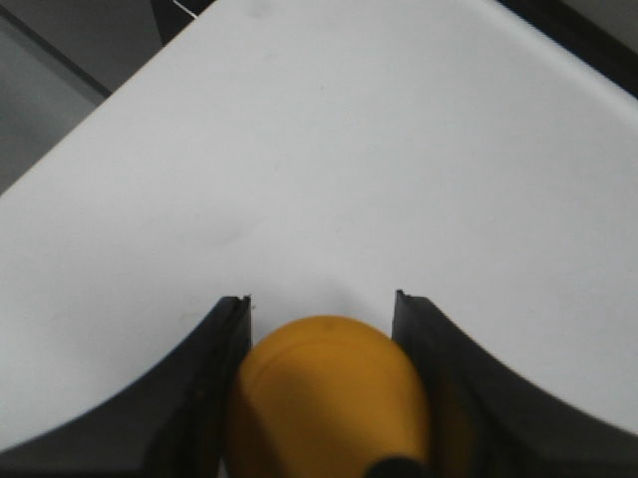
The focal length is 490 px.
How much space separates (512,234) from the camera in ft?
0.62

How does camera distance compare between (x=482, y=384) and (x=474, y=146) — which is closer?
(x=482, y=384)

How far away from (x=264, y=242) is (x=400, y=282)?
0.05 metres

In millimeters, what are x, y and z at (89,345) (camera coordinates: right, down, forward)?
(-74, 41, 158)

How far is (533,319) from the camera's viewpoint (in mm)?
182

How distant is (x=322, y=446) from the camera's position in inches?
3.38

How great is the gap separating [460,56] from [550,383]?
0.14 metres

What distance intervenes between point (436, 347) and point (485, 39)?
164 mm

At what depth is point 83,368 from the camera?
15.6cm

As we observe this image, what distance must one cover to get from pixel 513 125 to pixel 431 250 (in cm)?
6.7

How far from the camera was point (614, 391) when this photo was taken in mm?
178

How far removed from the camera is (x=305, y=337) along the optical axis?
99mm

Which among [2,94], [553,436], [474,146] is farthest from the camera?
[2,94]

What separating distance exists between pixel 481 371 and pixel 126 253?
12.6cm

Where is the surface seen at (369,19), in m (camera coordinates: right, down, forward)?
(0.021, -0.084, 0.209)

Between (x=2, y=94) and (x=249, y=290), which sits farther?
(x=2, y=94)

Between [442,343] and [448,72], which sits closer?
[442,343]

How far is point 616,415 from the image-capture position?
0.576 ft

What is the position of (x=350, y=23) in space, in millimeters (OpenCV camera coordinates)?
(13, -82, 207)

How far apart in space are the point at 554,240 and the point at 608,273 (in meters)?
0.02

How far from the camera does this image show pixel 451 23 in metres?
0.21

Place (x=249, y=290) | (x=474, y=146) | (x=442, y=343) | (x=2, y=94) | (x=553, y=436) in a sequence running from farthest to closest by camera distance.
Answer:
(x=2, y=94) > (x=474, y=146) > (x=249, y=290) > (x=442, y=343) > (x=553, y=436)

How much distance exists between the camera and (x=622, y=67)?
21.4 centimetres
